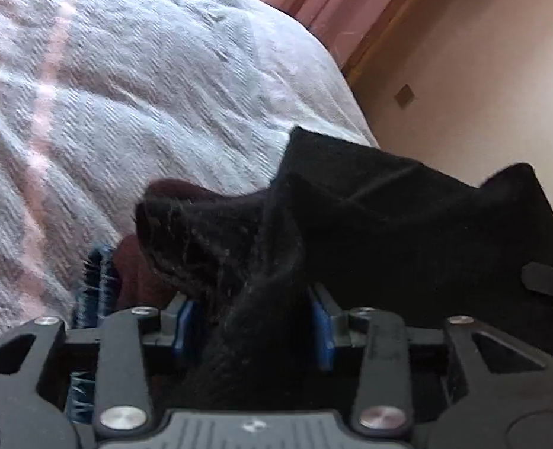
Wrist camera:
For this image, determine the depth of point x=452, y=15.

140.3 centimetres.

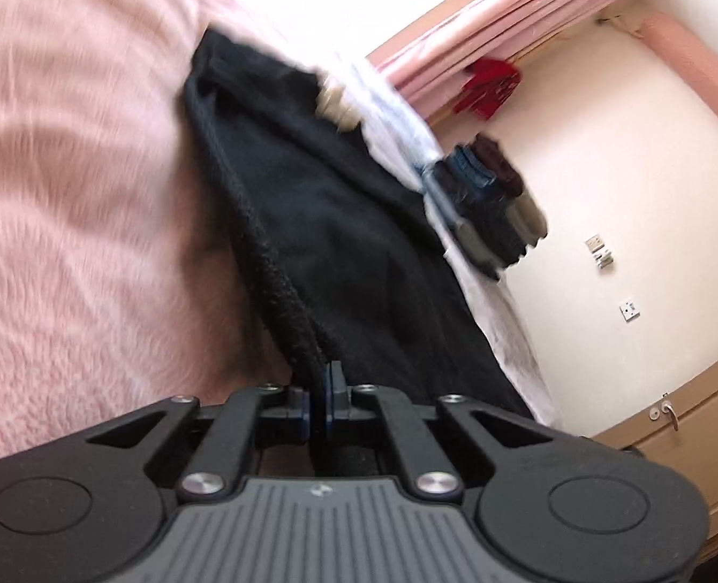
For this image, determine the depth of point x=649, y=211.

157.2 centimetres.

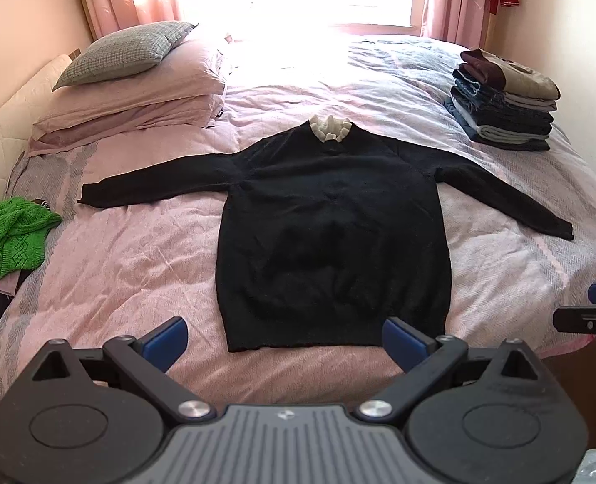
For this image, determine the depth of point x=243, y=137.

72.7 centimetres.

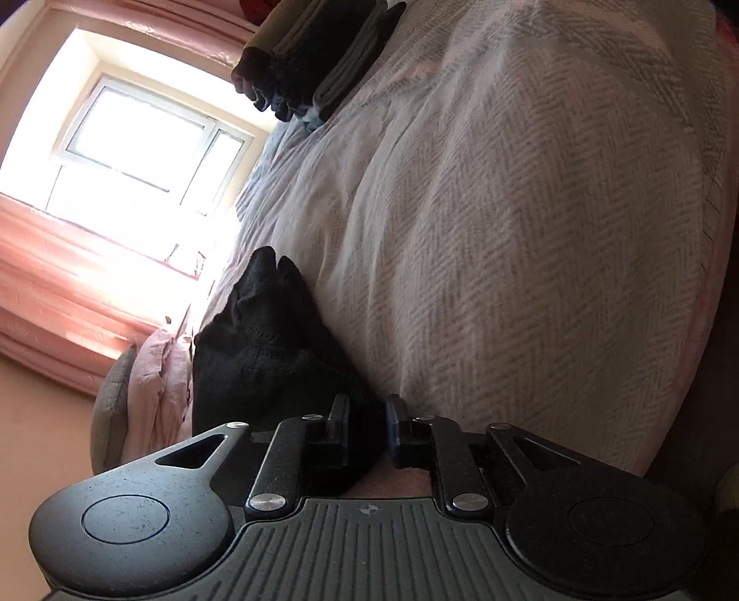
For this image, determine the depth of point x=272, y=463.

7.1 centimetres.

